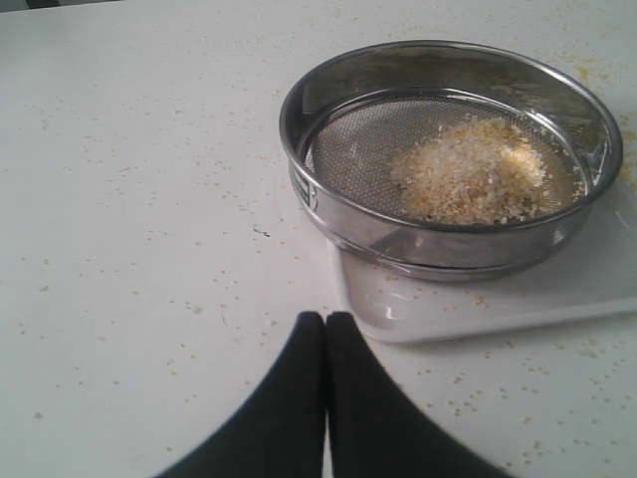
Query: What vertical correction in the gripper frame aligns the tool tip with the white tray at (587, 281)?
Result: In the tool frame, the vertical correction needed to align with the white tray at (587, 281) is 62 mm down.
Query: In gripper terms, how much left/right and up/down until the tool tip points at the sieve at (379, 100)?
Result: 49 mm to the right and 21 mm up should do it.
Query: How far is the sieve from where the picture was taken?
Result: Maybe 398 mm.
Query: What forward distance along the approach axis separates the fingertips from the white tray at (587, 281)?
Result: About 152 mm, forward only.
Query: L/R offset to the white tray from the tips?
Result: That's 153 mm to the right.
